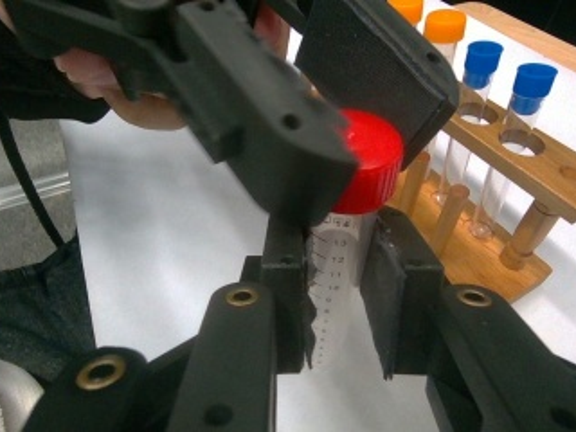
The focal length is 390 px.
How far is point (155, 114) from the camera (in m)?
0.157
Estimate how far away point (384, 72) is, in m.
0.083
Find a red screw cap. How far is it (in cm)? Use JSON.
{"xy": [371, 137], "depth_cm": 7.0}
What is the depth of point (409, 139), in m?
0.081
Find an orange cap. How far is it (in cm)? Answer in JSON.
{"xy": [447, 20], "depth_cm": 20.3}
